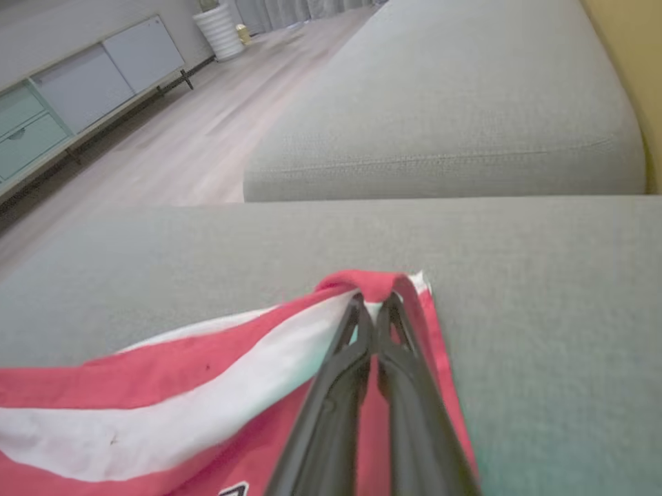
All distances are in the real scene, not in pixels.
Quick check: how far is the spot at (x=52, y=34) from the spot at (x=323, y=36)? It comes to 174.8cm.
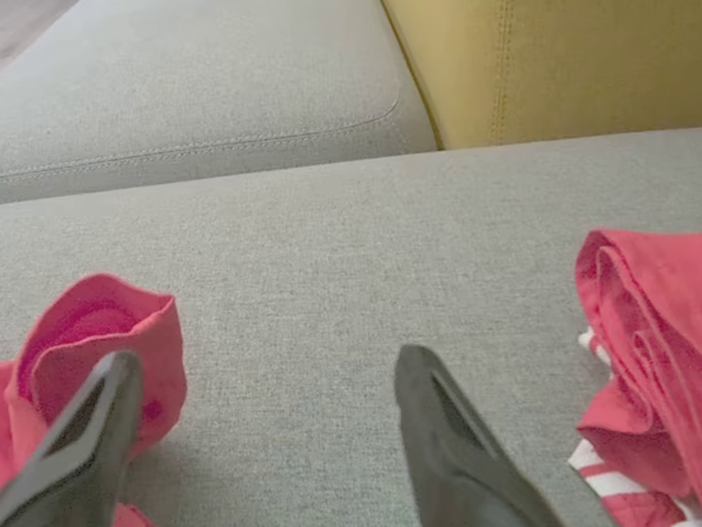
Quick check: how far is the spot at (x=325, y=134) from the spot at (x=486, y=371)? It comes to 38.7cm.
